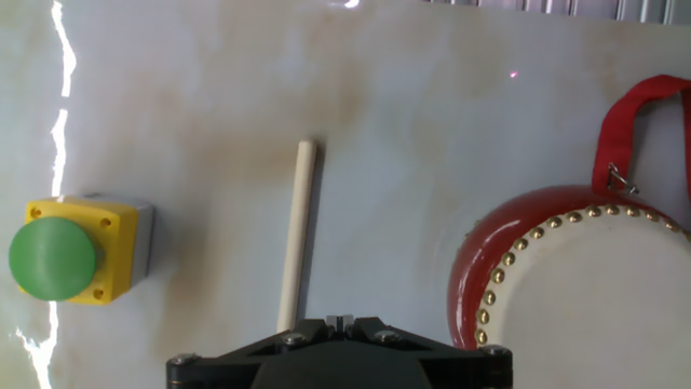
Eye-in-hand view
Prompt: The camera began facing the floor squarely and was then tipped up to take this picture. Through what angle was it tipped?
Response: 5°

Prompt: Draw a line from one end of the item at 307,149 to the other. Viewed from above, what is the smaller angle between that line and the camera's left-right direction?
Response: 83°

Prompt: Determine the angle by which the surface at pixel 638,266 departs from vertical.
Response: 86°

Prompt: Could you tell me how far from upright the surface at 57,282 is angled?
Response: 80°

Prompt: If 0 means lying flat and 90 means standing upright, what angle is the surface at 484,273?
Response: 88°

